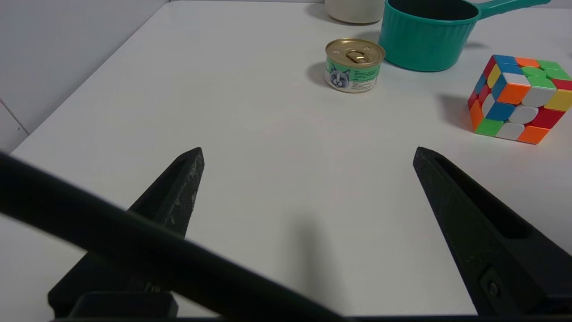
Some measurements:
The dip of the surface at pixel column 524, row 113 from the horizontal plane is 88°.
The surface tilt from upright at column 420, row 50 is 4°.
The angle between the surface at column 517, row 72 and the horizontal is 2°.
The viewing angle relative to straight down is 44°.
